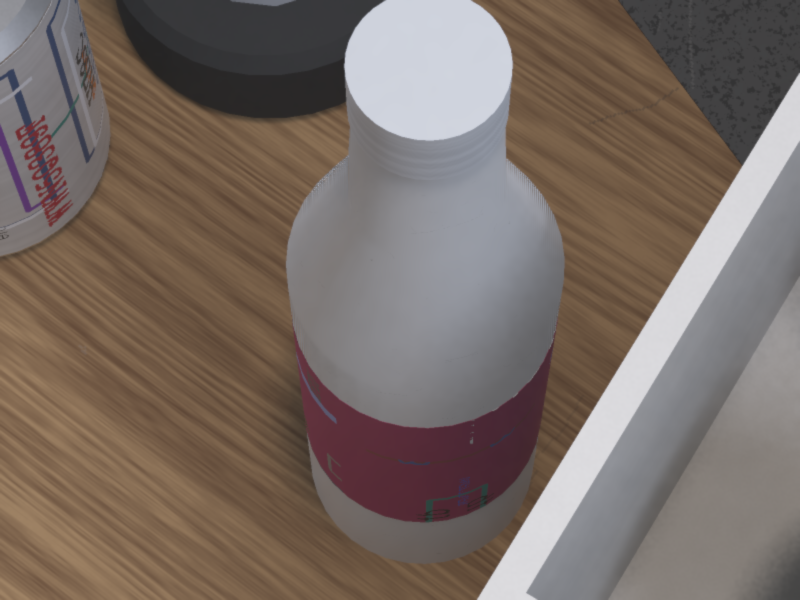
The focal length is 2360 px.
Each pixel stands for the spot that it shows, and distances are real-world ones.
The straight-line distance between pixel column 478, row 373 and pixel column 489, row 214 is 5 cm.
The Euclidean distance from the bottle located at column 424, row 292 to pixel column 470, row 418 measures 5 cm.
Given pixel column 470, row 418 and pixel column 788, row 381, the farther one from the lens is pixel column 788, row 381.
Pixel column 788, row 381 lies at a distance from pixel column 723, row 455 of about 3 cm.
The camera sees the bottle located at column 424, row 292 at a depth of 47 cm.
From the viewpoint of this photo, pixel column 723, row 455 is 63 cm away.
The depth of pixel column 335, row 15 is 65 cm.
